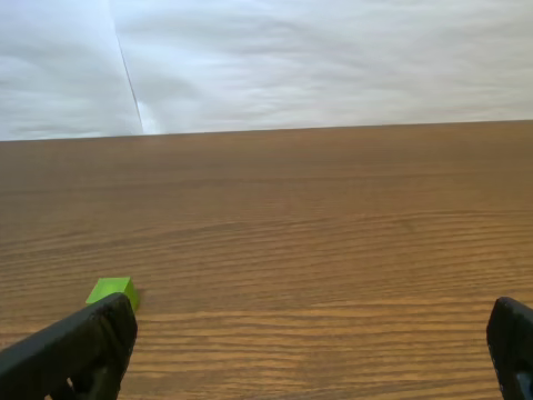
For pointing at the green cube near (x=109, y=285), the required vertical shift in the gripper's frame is down.
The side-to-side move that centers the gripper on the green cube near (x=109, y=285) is 172 millimetres to the left.
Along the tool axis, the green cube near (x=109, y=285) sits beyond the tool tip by 159 millimetres.
